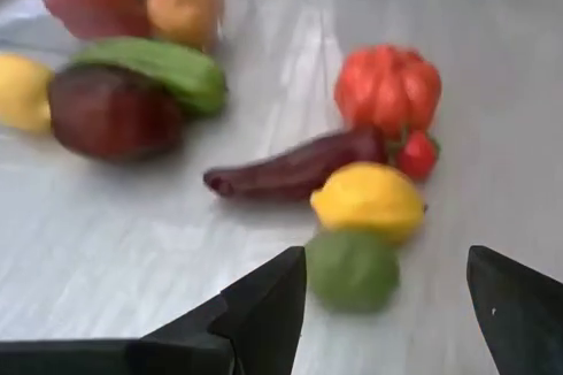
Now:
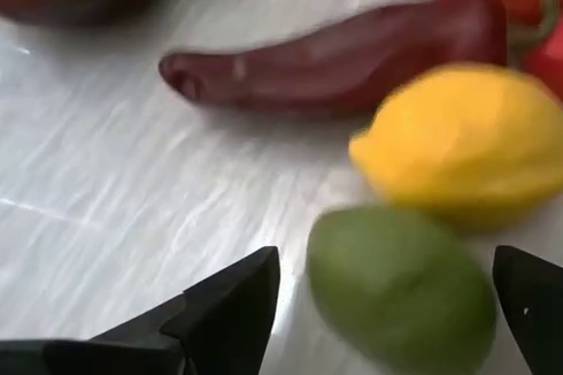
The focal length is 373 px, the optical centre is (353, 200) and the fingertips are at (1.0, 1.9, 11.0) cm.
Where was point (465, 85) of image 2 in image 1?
[366, 170]
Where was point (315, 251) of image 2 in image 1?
[309, 256]
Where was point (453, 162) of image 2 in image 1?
[363, 206]
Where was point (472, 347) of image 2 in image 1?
[388, 284]
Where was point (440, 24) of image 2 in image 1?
[352, 143]
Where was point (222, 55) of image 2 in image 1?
[242, 168]
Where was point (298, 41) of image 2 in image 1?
[284, 157]
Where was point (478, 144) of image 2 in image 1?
[374, 196]
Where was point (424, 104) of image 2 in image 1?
[347, 179]
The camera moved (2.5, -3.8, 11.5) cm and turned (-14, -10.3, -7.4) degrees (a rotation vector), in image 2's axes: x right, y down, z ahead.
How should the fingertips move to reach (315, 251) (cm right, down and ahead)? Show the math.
Match in image 1: (309, 256)
Lens distortion: small
Corrected for the turn = (309, 256) rotated by (14, 10.3, 7.4) degrees = (376, 163)
Parallax in y = 163 - 251 = -88 px
Pixels from centre = 163 - 200 = -37 px
Depth = (focal length * move down - pixels from centre * move ahead) / parallax = (373 * (-3.8) - (-37) * 11.5) / (-88) = (-1417.4 - (-425.5)) / (-88) = -991.9 / (-88) = 11.3 cm
Right of the camera = (x - centre x) * depth / focal length = (315 - 353) * 11.3 / 373 = -1.2 cm
Down from the camera = (y - centre y) * depth / focal length = (251 - 200) * 11.3 / 373 = 1.5 cm
Offset = (right, down, depth) - fingertips = (-1.2, 1.5, 11.3) - (1.0, 1.9, 11.0) = (-2.2, -0.4, 0.3) cm
Between the fingers? maybe
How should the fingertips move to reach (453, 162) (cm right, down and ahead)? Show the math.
Match in image 1: (363, 206)
Lens distortion: small
Corrected for the turn = (363, 206) rotated by (14, 10.3, 7.4) degrees = (438, 118)
Parallax in y = 118 - 162 = -44 px
Pixels from centre = 118 - 200 = -82 px
Depth = (focal length * move down - pixels from centre * move ahead) / parallax = (373 * (-3.8) - (-82) * 11.5) / (-44) = (-1417.4 - (-943)) / (-44) = -474.4 / (-44) = 10.8 cm
Right of the camera = (x - centre x) * depth / focal length = (453 - 353) * 10.8 / 373 = 2.9 cm
Down from the camera = (y - centre y) * depth / focal length = (162 - 200) * 10.8 / 373 = -1.1 cm
Offset = (right, down, depth) - fingertips = (2.9, -1.1, 10.8) - (1.0, 1.9, 11.0) = (1.9, -3.0, -0.2) cm
Between the fingers? no
